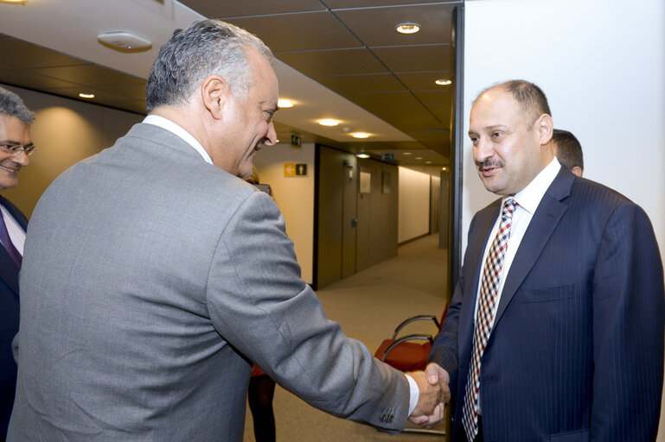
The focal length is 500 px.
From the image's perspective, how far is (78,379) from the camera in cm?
102

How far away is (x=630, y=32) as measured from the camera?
2387 mm

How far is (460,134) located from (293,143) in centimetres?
611

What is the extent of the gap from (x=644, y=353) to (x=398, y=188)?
1452 centimetres

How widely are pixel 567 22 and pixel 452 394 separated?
1.82 metres

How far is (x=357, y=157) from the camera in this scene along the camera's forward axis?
1188 cm

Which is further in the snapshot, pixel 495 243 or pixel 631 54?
pixel 631 54

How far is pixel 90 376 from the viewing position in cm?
101

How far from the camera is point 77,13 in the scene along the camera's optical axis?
3.02 meters

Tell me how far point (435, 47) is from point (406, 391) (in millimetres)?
2637

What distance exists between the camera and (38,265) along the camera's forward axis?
3.53 ft

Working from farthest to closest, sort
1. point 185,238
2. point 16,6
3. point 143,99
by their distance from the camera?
point 143,99 → point 16,6 → point 185,238

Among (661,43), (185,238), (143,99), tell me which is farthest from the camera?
(143,99)

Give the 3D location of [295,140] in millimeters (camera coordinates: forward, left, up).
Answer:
(8539, 630, 1370)

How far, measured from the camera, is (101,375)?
39.6 inches

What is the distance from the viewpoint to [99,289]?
99 centimetres

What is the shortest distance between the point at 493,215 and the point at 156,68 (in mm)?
1296

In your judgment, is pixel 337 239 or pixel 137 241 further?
pixel 337 239

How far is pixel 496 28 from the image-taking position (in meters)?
2.54

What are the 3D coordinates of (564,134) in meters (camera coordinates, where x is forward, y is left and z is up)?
(2.36, -1.08, 0.41)

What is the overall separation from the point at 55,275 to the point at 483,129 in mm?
1327

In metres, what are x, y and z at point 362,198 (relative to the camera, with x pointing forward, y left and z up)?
(12.25, -0.74, 0.54)

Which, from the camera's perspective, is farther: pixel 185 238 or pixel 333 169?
pixel 333 169
